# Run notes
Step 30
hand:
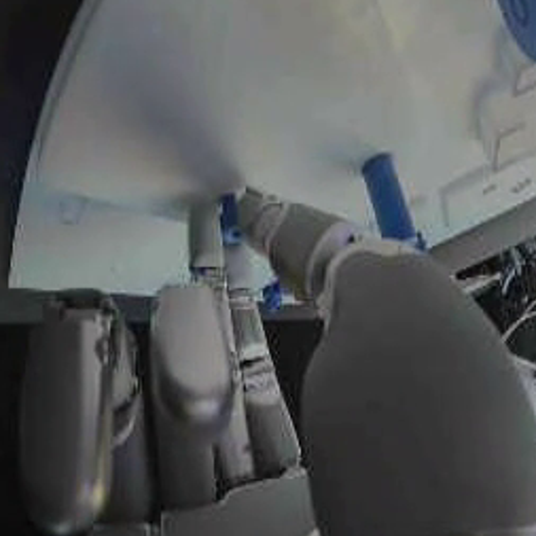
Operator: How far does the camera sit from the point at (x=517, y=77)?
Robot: ~8.6cm
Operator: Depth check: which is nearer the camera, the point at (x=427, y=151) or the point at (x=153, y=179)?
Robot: The point at (x=153, y=179)
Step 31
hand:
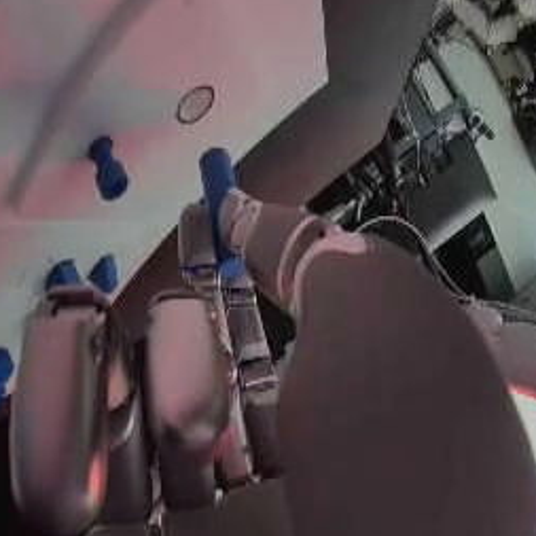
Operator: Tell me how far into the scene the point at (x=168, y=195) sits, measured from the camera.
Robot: ~20.6cm
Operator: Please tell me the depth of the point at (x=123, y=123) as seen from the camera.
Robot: ~11.7cm
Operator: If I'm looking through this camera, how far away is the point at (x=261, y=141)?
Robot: ~24.3cm
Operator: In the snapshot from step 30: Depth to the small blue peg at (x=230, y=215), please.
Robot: ~13.0cm
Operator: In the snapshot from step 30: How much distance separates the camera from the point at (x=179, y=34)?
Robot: ~7.1cm
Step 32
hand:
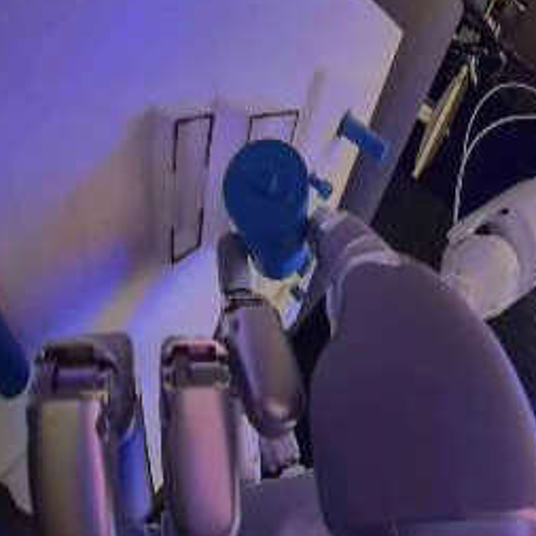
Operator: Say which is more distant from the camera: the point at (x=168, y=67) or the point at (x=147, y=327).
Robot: The point at (x=147, y=327)
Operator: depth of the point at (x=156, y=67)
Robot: ~9.0cm
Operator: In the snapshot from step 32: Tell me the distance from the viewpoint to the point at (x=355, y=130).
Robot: ~21.6cm
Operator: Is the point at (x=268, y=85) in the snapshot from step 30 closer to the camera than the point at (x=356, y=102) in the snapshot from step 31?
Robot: Yep
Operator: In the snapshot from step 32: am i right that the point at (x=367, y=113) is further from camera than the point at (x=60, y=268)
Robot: Yep
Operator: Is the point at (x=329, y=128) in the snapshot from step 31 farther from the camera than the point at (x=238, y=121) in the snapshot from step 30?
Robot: Yep
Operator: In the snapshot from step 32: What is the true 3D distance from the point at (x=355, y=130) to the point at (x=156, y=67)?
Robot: ~17.0cm
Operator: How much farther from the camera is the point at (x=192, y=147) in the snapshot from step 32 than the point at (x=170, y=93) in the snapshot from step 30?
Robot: 2.1cm
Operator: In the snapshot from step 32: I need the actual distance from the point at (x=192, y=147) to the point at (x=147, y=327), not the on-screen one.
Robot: ~8.7cm
